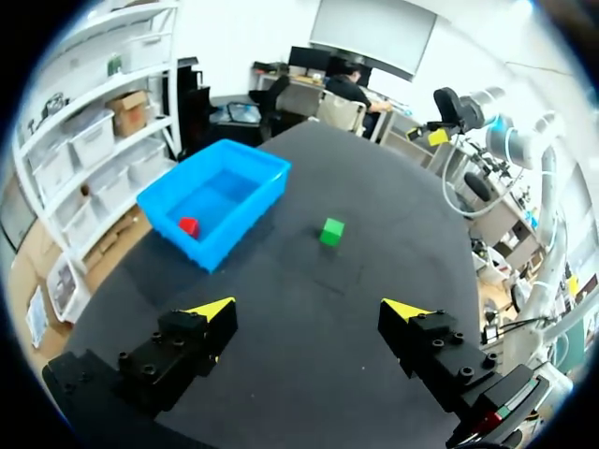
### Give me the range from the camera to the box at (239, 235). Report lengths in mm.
Looks like 287 millimeters.

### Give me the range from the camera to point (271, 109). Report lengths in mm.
Looks like 1092 millimeters.

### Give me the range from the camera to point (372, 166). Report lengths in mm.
Looks like 580 millimeters.

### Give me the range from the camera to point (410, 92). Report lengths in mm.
Looks like 2050 millimeters.

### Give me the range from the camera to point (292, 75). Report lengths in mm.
Looks like 2264 millimeters.

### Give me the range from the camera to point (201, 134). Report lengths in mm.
Looks like 1398 millimeters.

